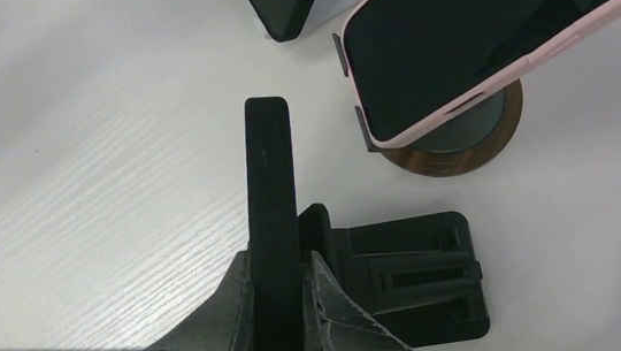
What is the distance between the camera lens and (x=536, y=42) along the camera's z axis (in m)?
0.18

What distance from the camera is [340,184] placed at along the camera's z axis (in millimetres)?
297

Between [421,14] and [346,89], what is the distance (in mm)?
93

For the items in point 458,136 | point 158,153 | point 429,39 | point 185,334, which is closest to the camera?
point 185,334

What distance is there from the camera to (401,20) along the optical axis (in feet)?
0.77

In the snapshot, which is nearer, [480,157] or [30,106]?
[480,157]

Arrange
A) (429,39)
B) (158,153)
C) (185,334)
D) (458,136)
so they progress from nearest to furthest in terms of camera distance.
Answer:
(185,334)
(429,39)
(458,136)
(158,153)

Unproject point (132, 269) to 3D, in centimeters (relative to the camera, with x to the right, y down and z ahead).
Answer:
(-10.9, 5.8, 29.7)

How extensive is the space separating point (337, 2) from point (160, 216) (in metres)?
0.18

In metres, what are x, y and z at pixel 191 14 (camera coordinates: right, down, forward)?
(-0.080, -0.108, 0.337)

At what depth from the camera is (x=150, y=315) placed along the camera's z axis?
0.29 meters

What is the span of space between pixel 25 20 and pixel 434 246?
319mm

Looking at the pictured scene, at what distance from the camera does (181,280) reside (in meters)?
0.29

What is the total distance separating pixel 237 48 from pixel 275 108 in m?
0.21

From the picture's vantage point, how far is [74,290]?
11.69 inches

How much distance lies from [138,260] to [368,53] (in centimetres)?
18.1

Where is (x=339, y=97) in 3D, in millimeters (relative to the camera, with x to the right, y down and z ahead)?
(18, -48, 312)

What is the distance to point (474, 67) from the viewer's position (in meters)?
0.20

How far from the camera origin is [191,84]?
324 millimetres

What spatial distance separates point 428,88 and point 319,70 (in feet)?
0.36

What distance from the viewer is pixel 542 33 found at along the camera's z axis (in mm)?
182

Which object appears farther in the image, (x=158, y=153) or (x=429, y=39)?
(x=158, y=153)

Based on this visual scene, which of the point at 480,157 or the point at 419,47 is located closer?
the point at 419,47
